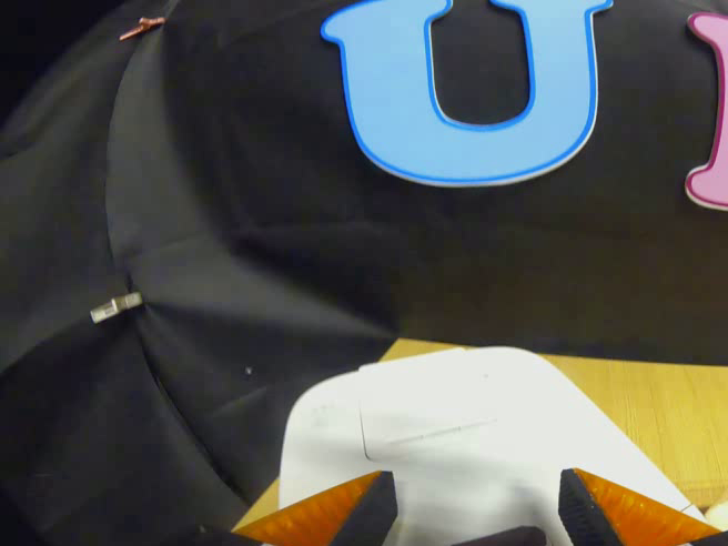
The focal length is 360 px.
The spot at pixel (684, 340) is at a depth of 375 mm.
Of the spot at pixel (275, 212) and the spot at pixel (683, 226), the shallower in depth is the spot at pixel (683, 226).
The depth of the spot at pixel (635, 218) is 333 mm.
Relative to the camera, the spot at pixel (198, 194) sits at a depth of 601 mm.
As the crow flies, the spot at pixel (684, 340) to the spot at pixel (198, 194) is 880 mm.
